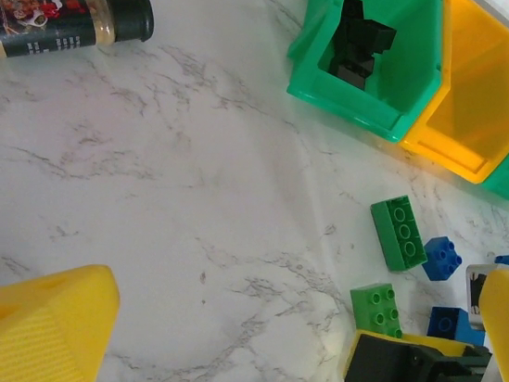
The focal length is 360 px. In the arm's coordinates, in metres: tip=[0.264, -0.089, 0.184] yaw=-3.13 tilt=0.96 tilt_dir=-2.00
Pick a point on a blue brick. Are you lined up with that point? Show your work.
Blue brick: at (443, 261)
Going straight down, the gripper lands at: (161, 288)
Offset right in the image ≈ 0.252 m
Offset up in the image ≈ 0.030 m
Image right, in the arm's axes = (cos(yaw), sin(yaw)) = (cos(-3.13), sin(-3.13)) = (-1.000, -0.012)
Image up, in the arm's axes = (-sin(yaw), cos(yaw)) = (0.012, -1.000)
Move = offset right * image right + offset up * image up = 0.252 * (-1.000, -0.012) + 0.030 * (0.012, -1.000) = (-0.252, -0.033) m
New position = tip + move = (0.264, -0.089) + (-0.252, -0.033) = (0.012, -0.122) m
Distance to move = sqrt((-0.252)^2 + (-0.033)^2) = 0.254 m
Lined up (within 0.02 m)? 0.254 >= 0.02, so no
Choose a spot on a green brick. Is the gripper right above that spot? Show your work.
Green brick: at (400, 240)
Going straight down, the gripper lands at: (161, 288)
Offset right in the image ≈ 0.201 m
Offset up in the image ≈ 0.047 m
Image right, in the arm's axes = (cos(yaw), sin(yaw)) = (cos(-3.13), sin(-3.13)) = (-1.000, -0.012)
Image up, in the arm's axes = (-sin(yaw), cos(yaw)) = (0.012, -1.000)
Move = offset right * image right + offset up * image up = 0.201 * (-1.000, -0.012) + 0.047 * (0.012, -1.000) = (-0.200, -0.049) m
New position = tip + move = (0.264, -0.089) + (-0.200, -0.049) = (0.064, -0.138) m
Distance to move = sqrt((-0.200)^2 + (-0.049)^2) = 0.206 m
Lined up (within 0.02 m)? 0.206 >= 0.02, so no
